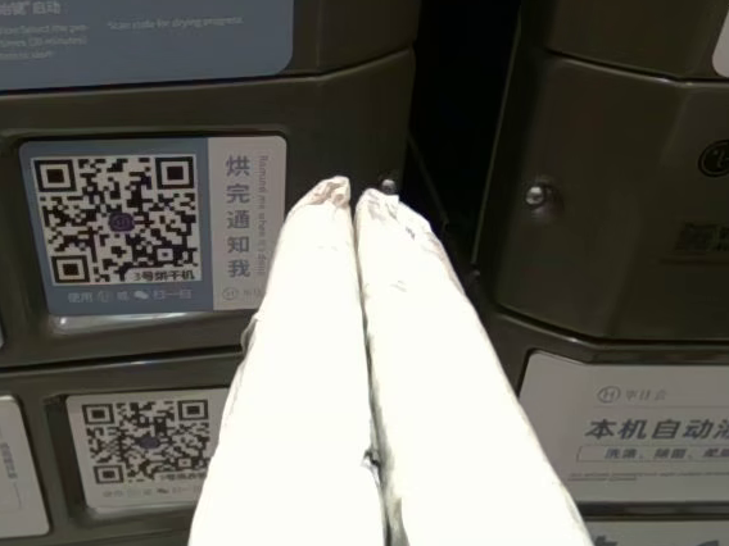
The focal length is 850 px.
[request] Find the true width of the QR sticker seen at (117, 201).
(A) 2.5 inches
(B) 1.3 inches
[reply] A
[request] Given the instruction sticker seen at (728, 432) and the QR sticker seen at (117, 201), return the one farther from the camera.
(A) the instruction sticker
(B) the QR sticker
[reply] A
